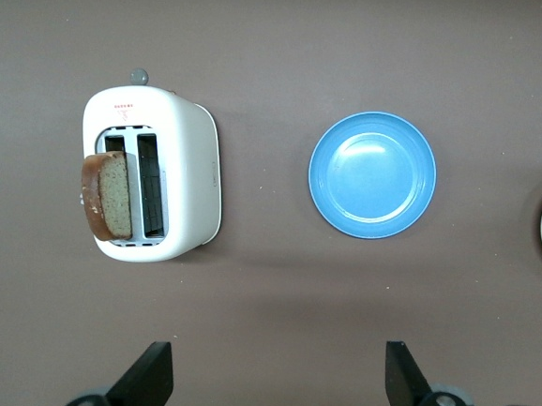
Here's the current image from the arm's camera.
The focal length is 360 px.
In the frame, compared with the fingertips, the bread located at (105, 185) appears higher.
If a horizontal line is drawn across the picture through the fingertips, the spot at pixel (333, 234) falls above it.
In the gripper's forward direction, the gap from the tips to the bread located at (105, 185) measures 248 millimeters.
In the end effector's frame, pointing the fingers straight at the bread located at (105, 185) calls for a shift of 212 millimeters left and 71 millimeters up.
